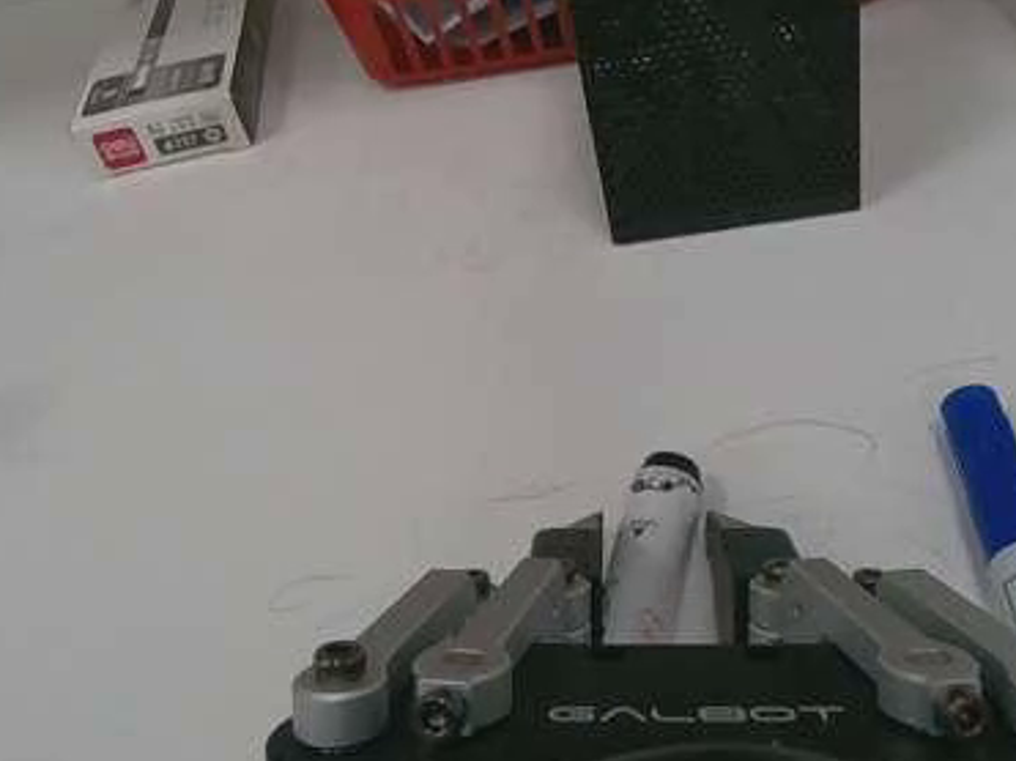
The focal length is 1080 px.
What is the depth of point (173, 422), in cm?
28.0
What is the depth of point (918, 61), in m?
0.355
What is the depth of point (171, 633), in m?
0.231
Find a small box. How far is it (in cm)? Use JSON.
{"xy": [171, 94], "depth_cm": 36.9}
